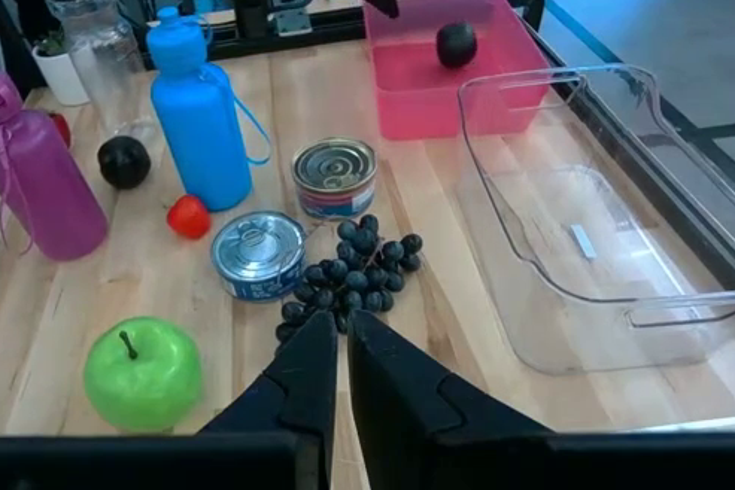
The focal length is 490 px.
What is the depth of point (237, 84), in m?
0.69
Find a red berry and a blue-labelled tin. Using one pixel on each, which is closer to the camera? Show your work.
Red berry: pixel (188, 216), depth ≈ 47.5 cm
Blue-labelled tin: pixel (257, 252), depth ≈ 42.9 cm
Depths: 42.9 < 47.5
Closer to the camera: blue-labelled tin
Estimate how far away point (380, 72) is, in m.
0.67
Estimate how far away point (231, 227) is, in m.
0.45
